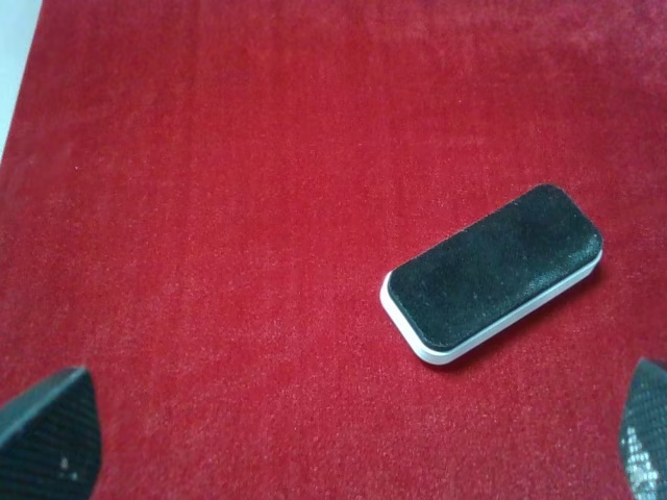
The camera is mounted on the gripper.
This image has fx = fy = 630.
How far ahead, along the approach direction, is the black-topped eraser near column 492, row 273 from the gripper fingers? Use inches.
8.6 in

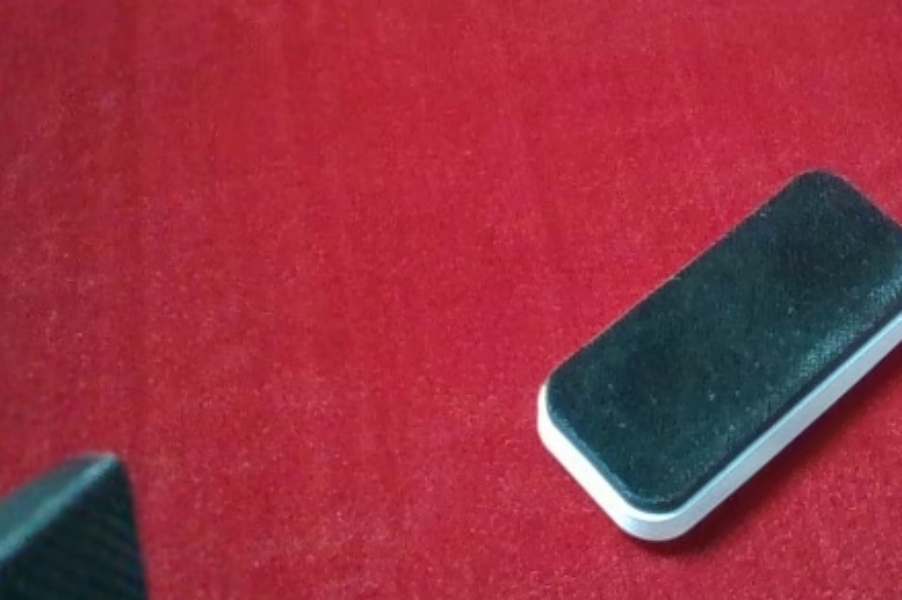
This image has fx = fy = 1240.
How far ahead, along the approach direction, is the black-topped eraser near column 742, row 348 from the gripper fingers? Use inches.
8.7 in

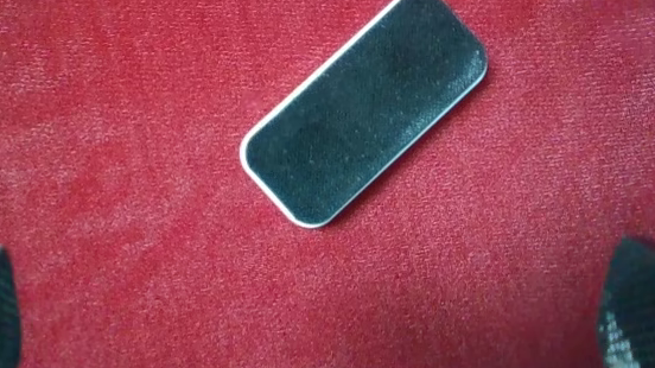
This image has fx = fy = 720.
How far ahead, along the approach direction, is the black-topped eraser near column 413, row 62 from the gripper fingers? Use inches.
8.9 in

